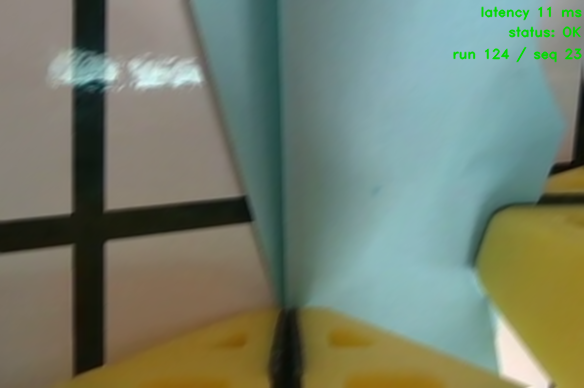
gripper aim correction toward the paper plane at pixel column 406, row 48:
right 2 centimeters / up 4 centimeters
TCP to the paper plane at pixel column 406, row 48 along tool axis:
2 centimeters
